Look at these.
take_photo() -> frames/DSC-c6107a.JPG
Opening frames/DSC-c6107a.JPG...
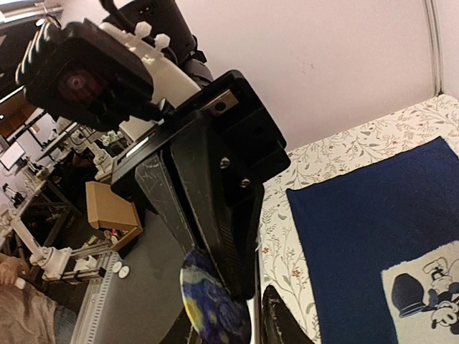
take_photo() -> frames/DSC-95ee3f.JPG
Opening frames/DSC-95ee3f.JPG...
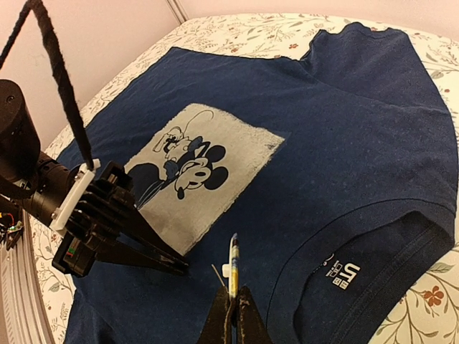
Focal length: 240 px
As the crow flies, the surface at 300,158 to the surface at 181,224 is 13 cm.
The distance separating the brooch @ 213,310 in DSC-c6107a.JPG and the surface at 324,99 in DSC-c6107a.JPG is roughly 72 cm.
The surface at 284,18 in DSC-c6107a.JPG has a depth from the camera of 54 cm.
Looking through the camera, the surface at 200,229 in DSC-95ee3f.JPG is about 23 cm away.
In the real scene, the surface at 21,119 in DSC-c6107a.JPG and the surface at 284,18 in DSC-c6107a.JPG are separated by 475 cm, point to point.
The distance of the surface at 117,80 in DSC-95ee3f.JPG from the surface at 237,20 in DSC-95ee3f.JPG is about 36 cm.
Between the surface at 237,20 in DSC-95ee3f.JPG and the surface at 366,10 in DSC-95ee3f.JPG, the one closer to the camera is the surface at 366,10 in DSC-95ee3f.JPG.
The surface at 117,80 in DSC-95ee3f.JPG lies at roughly 60 cm from the camera.
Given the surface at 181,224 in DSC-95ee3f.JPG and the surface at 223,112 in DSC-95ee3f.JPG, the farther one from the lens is the surface at 223,112 in DSC-95ee3f.JPG.
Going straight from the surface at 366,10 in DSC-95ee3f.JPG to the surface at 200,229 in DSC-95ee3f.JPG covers 47 cm.
